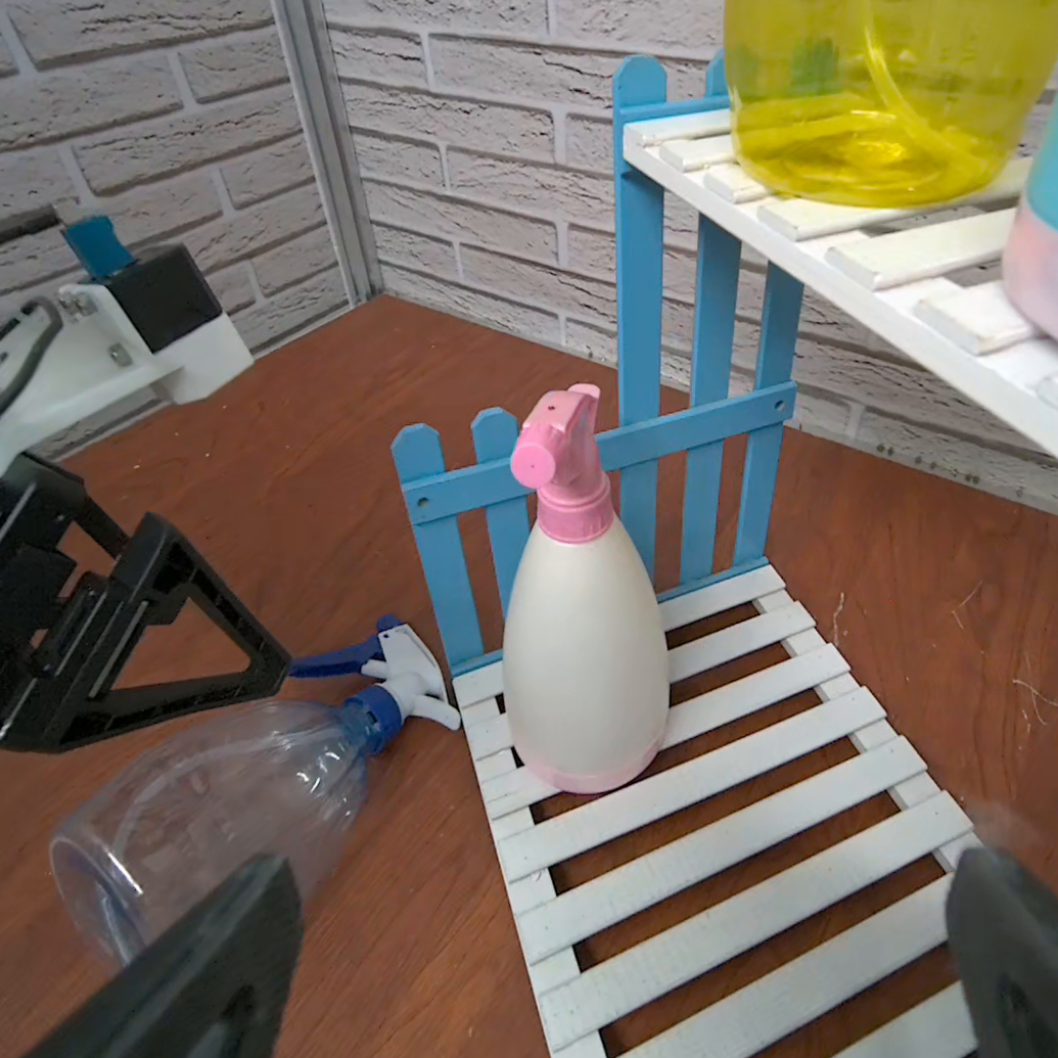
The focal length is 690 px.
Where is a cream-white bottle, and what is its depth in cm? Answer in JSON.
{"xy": [586, 687], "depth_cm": 31.7}
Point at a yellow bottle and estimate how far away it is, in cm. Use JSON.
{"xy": [900, 6], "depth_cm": 16.0}
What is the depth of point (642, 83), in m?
0.261
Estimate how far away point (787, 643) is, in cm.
42.4
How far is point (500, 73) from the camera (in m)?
0.631
